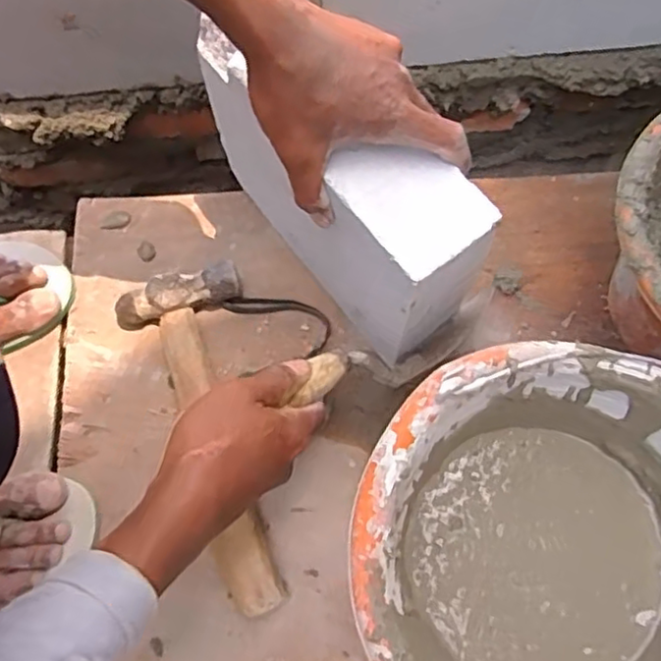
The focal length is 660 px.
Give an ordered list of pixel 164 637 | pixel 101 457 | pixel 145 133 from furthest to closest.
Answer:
pixel 145 133 → pixel 101 457 → pixel 164 637

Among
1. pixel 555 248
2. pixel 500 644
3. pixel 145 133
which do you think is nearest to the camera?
pixel 500 644

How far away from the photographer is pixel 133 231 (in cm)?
62.9

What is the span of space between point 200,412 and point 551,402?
24.1 centimetres

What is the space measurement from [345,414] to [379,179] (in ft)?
0.745

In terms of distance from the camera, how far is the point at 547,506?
0.474 metres

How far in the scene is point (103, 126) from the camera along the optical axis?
674 millimetres

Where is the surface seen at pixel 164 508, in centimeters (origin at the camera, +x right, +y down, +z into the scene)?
(-9.0, 9.7, 36.1)

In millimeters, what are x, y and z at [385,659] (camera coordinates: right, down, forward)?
(30, 179, 359)

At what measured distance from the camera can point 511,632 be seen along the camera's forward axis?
1.443 feet

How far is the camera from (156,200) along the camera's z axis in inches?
25.10

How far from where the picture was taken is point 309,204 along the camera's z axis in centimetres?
43.3

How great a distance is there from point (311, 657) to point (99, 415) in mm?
261

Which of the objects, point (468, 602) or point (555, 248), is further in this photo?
point (555, 248)

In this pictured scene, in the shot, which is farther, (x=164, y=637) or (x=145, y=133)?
(x=145, y=133)

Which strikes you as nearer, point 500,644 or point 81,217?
point 500,644

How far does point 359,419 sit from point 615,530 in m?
0.215

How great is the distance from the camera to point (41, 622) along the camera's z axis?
0.303 meters

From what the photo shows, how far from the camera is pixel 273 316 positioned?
600mm

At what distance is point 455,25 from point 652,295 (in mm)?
334

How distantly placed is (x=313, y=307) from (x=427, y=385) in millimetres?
204

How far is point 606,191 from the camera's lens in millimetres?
642

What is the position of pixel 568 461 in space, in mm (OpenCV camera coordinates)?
(176, 97, 482)
